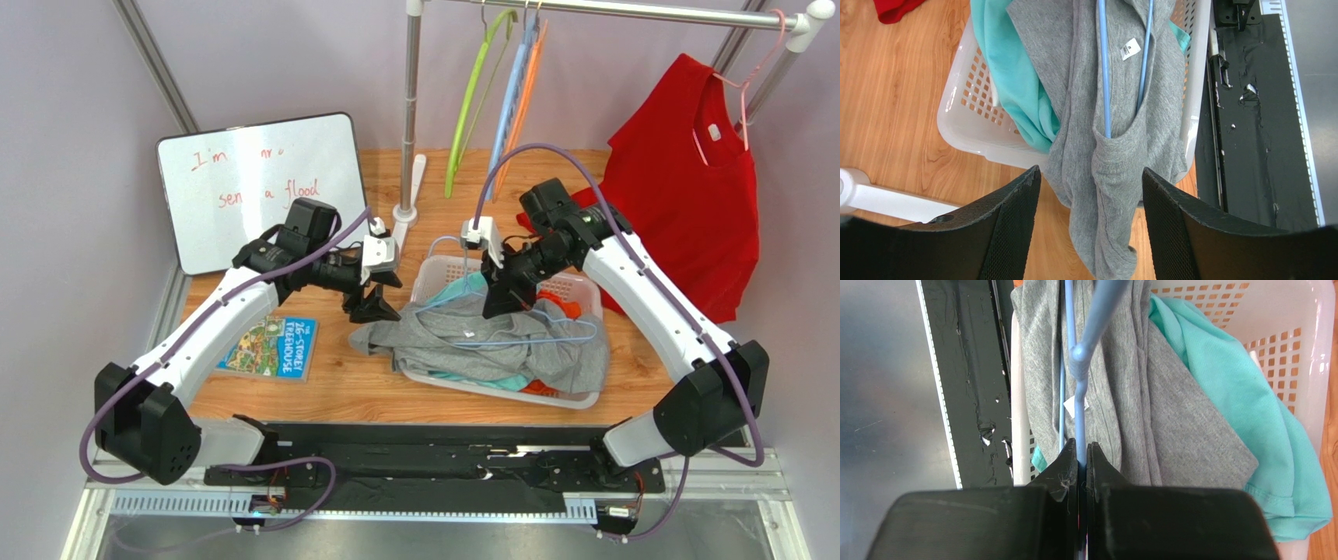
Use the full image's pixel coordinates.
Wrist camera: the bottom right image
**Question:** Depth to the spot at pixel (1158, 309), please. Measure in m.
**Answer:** 0.202 m

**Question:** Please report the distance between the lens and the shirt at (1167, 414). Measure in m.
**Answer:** 0.207 m

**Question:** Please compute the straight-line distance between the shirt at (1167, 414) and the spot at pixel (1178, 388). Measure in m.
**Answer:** 0.022 m

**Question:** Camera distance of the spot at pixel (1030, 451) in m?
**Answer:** 0.271 m

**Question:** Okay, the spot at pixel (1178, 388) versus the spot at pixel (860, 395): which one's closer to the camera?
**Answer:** the spot at pixel (1178, 388)

